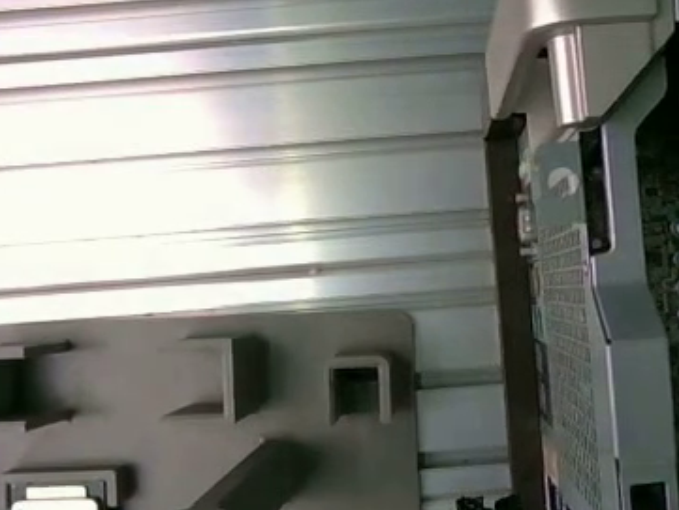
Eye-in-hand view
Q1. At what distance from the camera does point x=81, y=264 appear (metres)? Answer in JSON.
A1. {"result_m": 0.395}

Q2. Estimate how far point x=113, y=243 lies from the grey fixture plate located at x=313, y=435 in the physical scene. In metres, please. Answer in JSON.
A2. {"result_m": 0.140}

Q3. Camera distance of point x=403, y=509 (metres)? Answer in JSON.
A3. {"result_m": 0.363}

